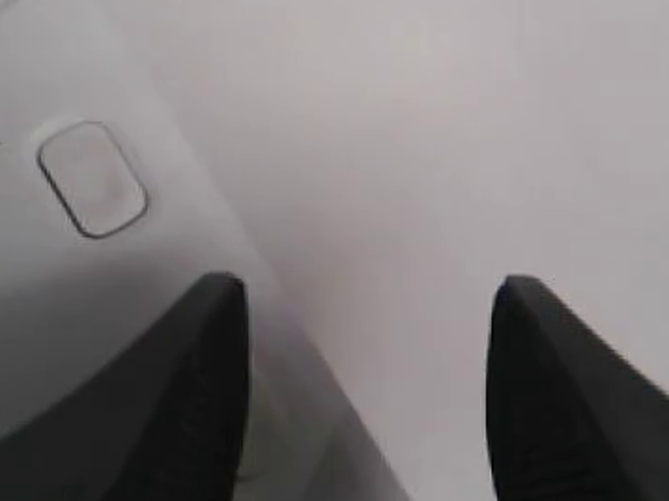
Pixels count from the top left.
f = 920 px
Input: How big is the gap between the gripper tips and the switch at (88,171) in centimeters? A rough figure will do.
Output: 6
